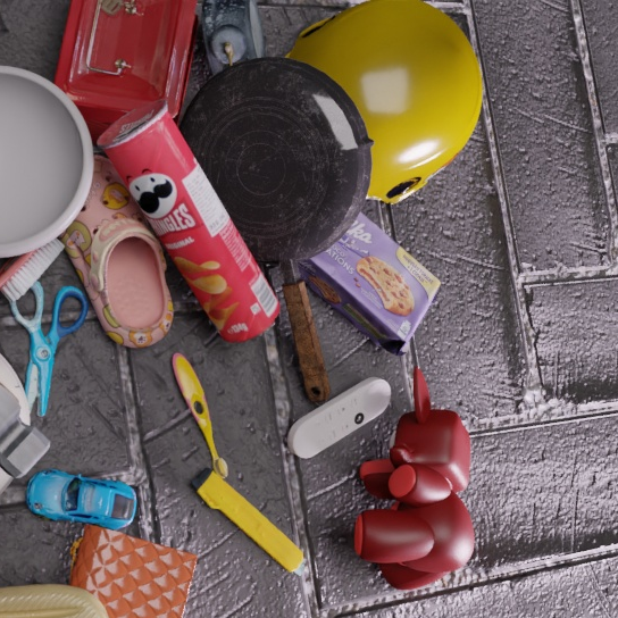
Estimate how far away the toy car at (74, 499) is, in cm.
98.4
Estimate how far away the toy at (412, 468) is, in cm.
107.5
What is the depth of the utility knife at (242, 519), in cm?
105.5
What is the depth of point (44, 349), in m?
0.993
